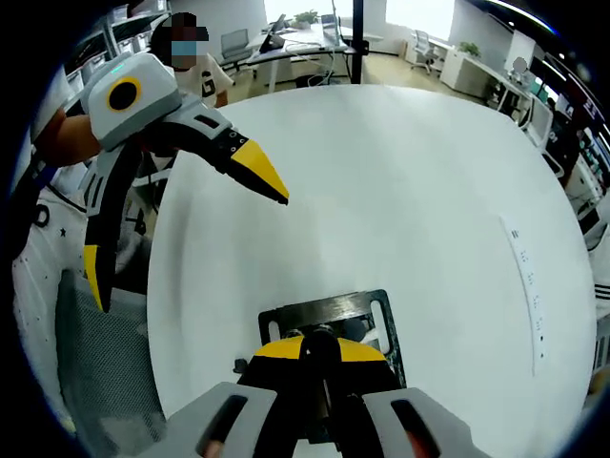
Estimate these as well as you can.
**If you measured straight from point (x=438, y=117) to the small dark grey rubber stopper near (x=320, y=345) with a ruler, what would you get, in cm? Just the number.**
52.8

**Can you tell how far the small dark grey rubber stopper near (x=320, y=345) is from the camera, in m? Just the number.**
0.108

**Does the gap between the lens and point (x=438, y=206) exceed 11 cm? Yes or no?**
Yes

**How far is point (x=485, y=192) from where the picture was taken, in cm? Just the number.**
26.0

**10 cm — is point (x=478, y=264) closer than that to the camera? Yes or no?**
No

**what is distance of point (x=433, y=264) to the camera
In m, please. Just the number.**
0.216

